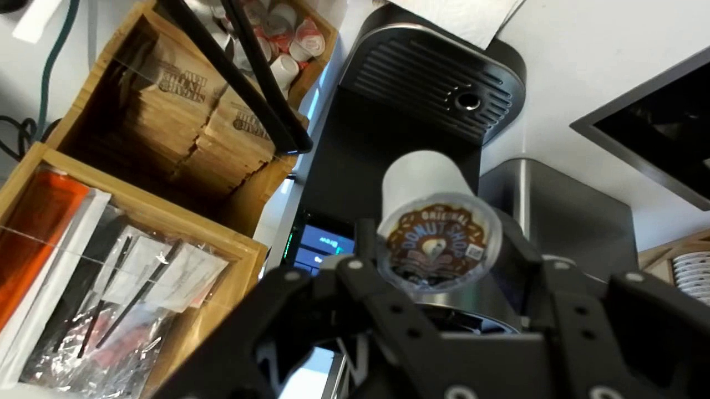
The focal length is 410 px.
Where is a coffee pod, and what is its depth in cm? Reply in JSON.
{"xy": [440, 230], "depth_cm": 15.0}
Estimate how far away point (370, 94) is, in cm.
47.9
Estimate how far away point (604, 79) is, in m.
0.446
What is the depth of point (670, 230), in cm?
66.7
